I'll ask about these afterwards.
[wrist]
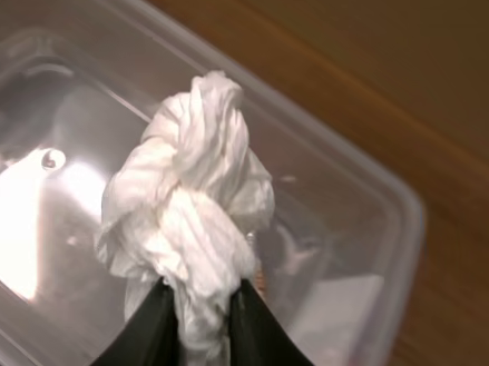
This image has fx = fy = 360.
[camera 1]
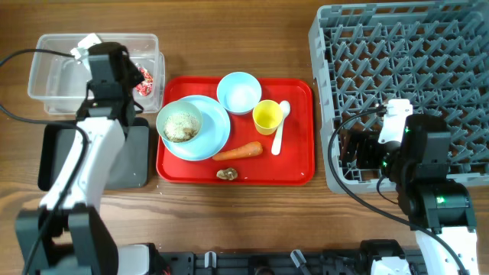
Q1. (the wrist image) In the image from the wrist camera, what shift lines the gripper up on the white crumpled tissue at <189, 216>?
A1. left: 0.4 cm / up: 2.2 cm

